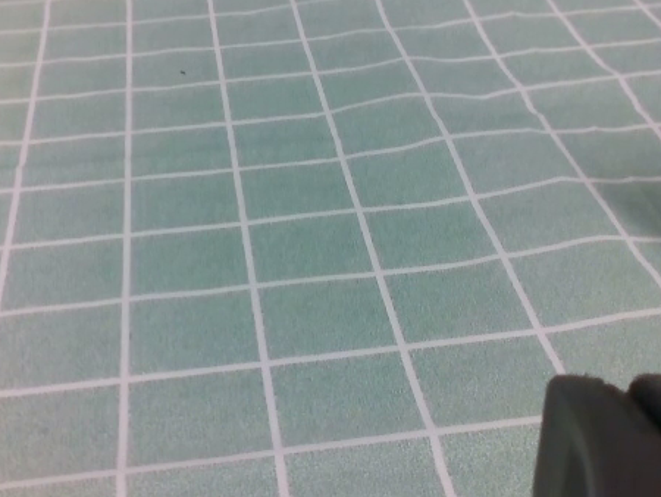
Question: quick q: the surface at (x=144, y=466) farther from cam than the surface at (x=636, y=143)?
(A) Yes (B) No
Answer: (B) No

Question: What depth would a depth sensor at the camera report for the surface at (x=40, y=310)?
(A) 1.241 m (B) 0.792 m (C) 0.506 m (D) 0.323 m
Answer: (D) 0.323 m

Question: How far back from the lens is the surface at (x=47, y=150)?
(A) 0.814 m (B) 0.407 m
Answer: (B) 0.407 m

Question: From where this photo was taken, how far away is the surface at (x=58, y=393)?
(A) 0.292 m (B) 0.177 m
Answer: (A) 0.292 m

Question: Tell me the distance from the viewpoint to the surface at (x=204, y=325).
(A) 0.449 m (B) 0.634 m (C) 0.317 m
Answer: (C) 0.317 m

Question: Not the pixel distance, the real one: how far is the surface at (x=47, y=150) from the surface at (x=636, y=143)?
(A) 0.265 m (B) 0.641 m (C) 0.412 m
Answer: (A) 0.265 m

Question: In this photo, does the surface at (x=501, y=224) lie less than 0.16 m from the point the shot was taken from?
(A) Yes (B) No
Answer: (B) No

